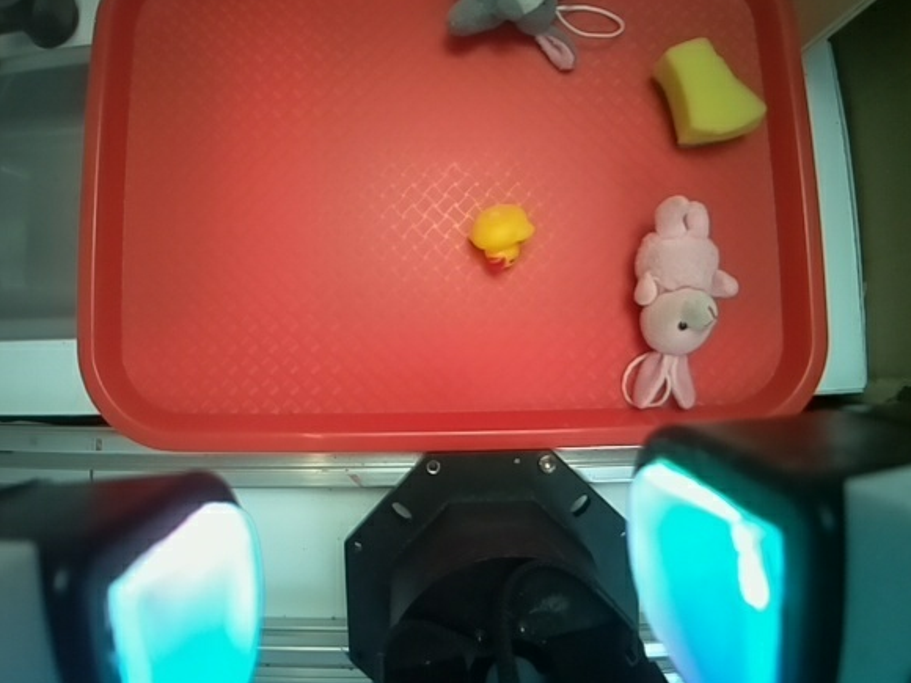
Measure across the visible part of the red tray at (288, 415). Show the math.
Physical span ≈ 40.9 cm
Edges: (84, 193), (814, 193)
Apparent span = 814 − 84 = 730 px
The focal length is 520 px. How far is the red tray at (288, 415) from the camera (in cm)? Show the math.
Depth = focal length × physical span / apparent span = 520 × 40.9 / 730 = 29.1 cm
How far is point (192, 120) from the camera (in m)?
0.291
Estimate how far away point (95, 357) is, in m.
0.271
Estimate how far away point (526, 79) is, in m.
0.295
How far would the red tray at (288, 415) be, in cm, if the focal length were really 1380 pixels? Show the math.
Depth = focal length × physical span / apparent span = 1380 × 40.9 / 730 = 77.3 cm
